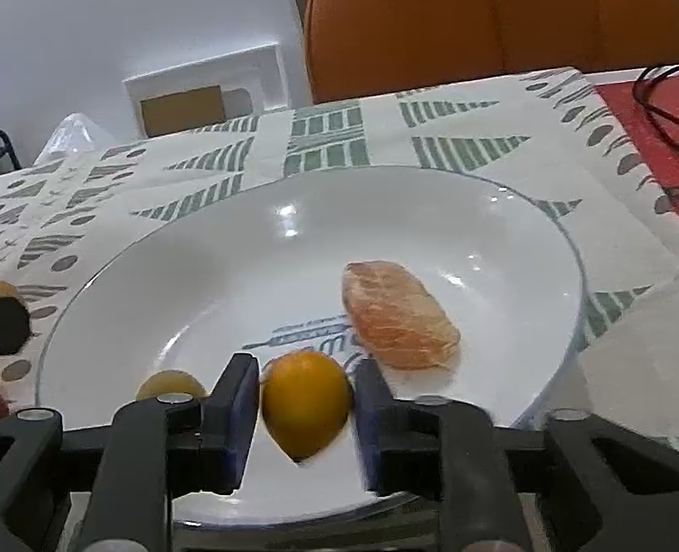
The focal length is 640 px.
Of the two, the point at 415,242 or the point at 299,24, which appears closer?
the point at 415,242

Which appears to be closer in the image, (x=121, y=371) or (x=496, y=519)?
(x=496, y=519)

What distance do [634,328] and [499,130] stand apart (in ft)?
0.685

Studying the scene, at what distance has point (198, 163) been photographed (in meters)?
0.467

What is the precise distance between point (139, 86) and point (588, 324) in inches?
67.03

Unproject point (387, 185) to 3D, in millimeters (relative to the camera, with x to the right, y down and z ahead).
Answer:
(23, -43, 306)

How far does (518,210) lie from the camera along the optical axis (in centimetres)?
25.8

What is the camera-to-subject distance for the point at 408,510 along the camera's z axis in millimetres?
193

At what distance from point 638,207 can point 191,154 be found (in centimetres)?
34.4

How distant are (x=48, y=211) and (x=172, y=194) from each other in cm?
11.9

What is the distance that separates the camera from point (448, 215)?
0.284 metres

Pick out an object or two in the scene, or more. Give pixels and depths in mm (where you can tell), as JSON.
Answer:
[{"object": "peeled orange-pink segment", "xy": [398, 317], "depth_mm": 237}, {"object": "small yellowish fruit", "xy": [167, 384]}, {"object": "small yellow-orange fruit", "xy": [304, 402], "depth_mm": 126}]

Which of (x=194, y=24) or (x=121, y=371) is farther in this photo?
(x=194, y=24)

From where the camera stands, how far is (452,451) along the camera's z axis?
8.4 centimetres

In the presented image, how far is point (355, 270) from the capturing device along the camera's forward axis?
265 mm

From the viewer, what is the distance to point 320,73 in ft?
2.222

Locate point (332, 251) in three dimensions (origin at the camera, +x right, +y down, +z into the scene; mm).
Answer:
(-3, -12, 305)

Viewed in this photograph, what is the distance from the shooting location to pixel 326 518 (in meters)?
0.150
